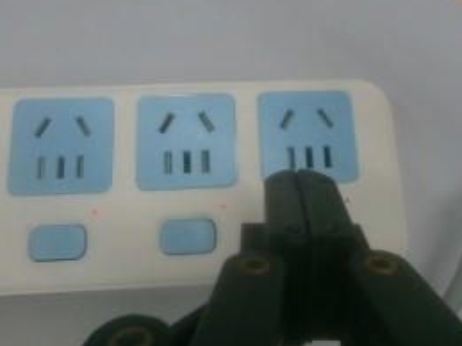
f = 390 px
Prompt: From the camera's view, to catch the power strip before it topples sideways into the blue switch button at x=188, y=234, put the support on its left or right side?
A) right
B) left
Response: A) right

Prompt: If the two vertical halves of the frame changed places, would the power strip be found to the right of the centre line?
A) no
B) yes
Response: B) yes

